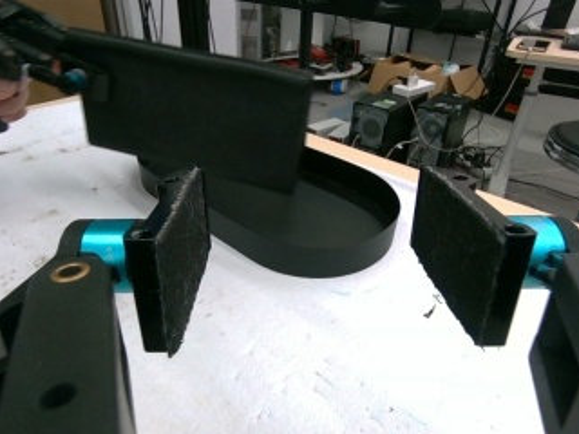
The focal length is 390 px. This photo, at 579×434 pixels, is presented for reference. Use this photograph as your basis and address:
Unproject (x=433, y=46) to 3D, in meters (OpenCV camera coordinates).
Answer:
(1.155, -1.377, 3.175)

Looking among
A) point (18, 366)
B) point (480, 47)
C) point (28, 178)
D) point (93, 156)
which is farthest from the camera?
point (480, 47)

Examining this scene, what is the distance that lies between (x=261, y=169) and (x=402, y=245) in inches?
5.54

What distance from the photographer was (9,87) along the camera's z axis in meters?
0.30

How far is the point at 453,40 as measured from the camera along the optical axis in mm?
3055

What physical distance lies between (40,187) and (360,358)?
1.204ft

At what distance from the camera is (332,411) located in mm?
217

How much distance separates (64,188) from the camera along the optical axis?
406 mm

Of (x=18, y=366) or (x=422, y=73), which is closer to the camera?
(x=18, y=366)

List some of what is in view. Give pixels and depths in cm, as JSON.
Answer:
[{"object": "tray", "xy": [332, 237], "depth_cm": 34.9}, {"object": "wallet", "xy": [196, 102], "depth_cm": 30.9}]

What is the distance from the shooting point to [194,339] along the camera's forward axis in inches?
9.96

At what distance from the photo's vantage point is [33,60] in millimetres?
279

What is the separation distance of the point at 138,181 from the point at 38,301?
38.7 cm

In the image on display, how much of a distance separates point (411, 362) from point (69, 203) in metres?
0.34

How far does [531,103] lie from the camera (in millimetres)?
1526

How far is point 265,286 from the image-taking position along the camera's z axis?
0.30 meters

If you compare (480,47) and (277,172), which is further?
(480,47)

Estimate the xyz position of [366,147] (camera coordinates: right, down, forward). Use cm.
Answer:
(32.9, -30.0, 170.0)
